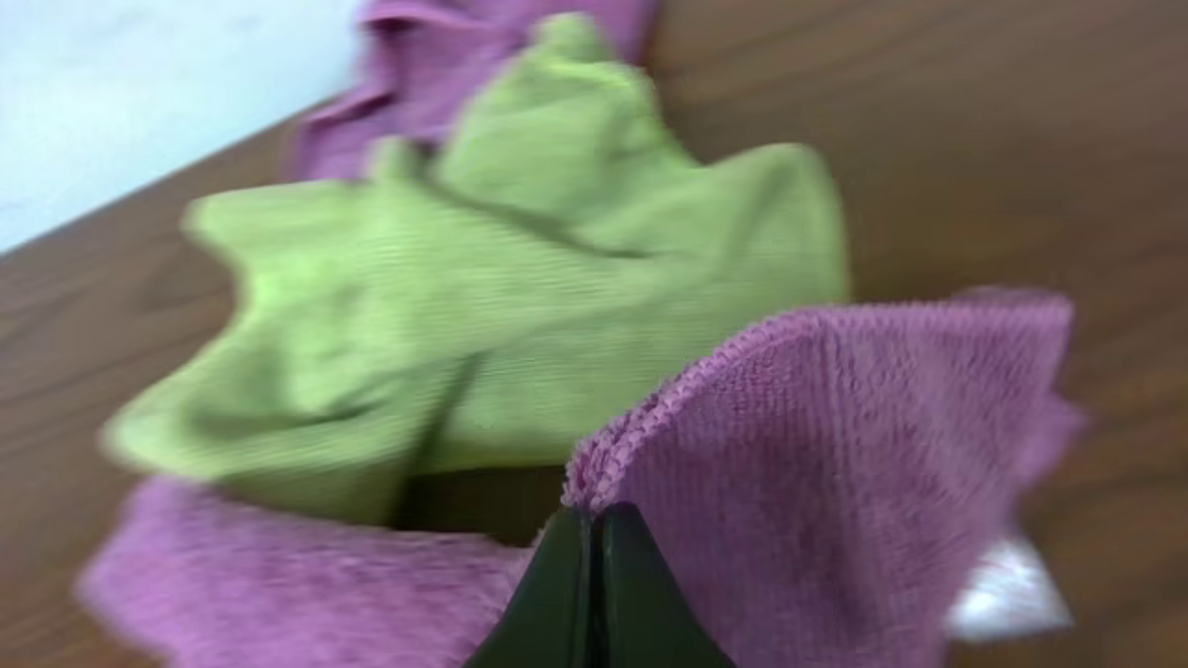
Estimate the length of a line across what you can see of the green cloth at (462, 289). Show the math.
True span ≈ 21.4 cm
Edge pixels: (131, 462), (700, 165)
Span in the image = √((700 - 131)² + (462 - 165)²) = 642 px
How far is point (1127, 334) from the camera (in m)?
0.157
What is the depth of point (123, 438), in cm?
20.5
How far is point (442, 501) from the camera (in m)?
0.193
